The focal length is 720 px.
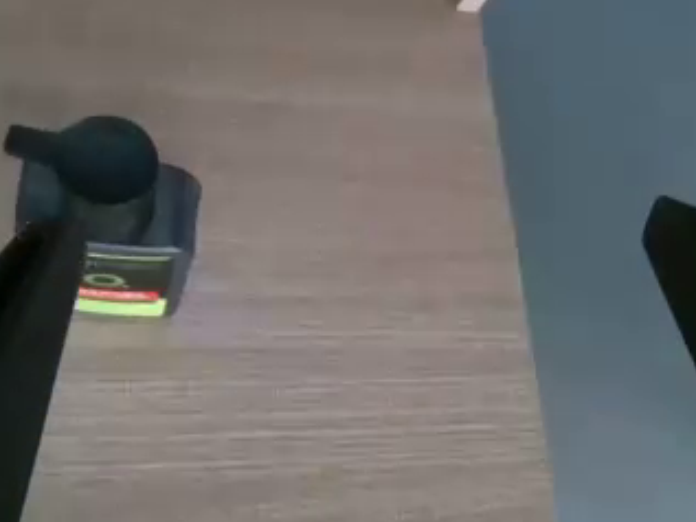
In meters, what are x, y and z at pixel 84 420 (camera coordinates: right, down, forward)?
(-0.117, 0.070, 0.310)

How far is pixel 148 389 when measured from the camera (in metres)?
0.323

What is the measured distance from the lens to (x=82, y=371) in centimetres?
31.5

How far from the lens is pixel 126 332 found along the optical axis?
1.067 ft

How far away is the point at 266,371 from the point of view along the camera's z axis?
0.344 m

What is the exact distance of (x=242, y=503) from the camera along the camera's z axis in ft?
1.060

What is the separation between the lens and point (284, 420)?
0.340 meters

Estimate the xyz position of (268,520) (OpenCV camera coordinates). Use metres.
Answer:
(-0.037, 0.119, 0.325)

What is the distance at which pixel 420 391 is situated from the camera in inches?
14.45

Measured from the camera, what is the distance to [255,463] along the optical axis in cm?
33.0

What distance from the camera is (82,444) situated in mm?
307

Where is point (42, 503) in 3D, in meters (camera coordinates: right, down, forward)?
(-0.129, 0.103, 0.294)
